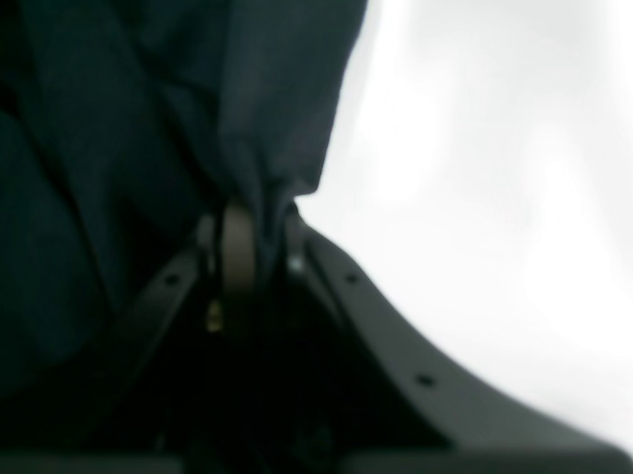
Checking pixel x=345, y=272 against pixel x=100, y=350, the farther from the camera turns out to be pixel x=345, y=272.
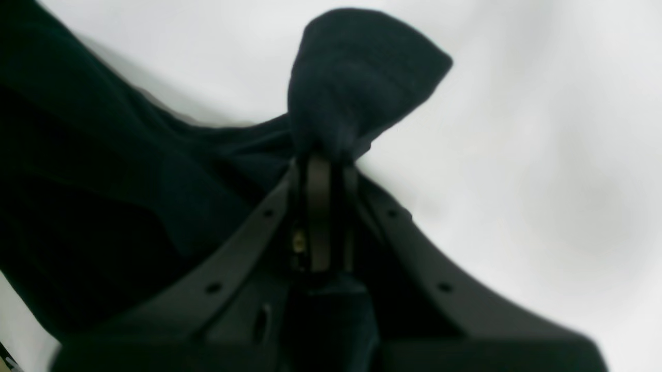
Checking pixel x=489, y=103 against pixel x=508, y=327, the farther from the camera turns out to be pixel x=489, y=103.
